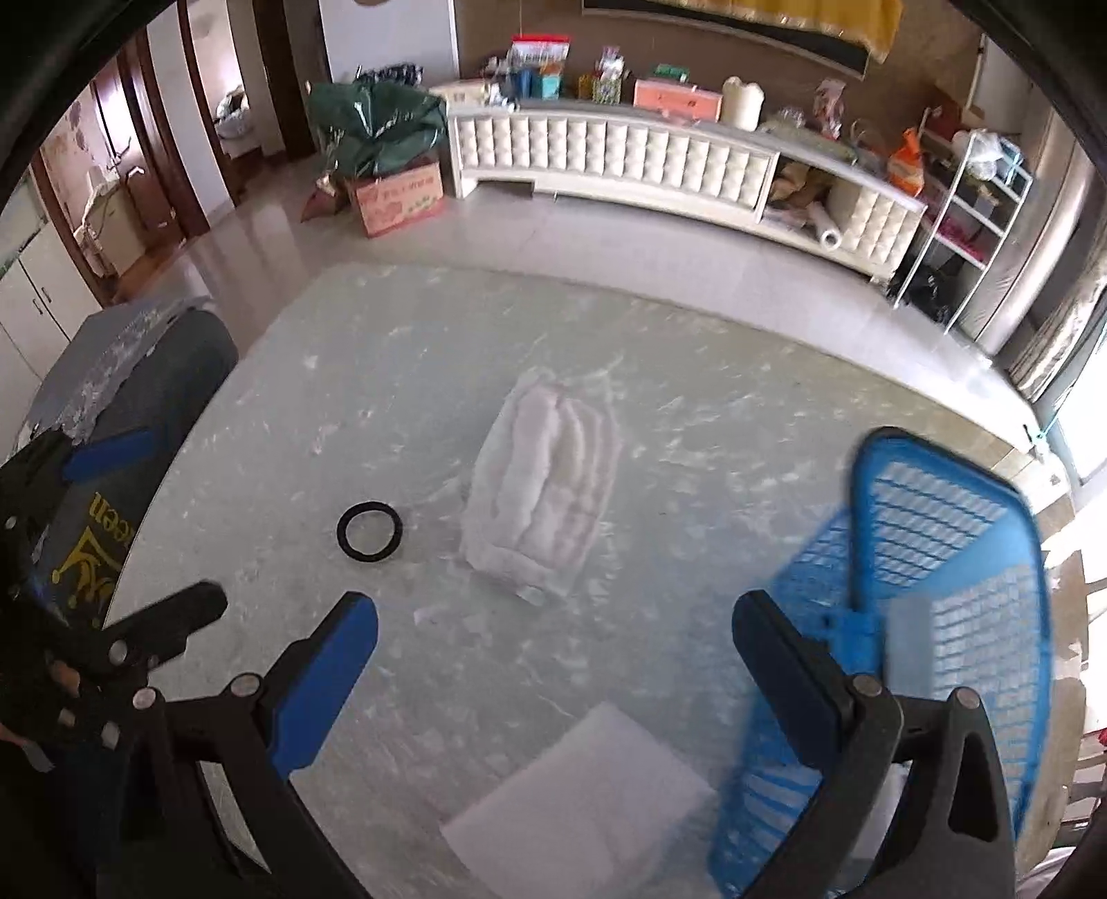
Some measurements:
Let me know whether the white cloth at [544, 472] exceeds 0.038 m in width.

yep

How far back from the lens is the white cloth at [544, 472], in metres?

about 0.28 m

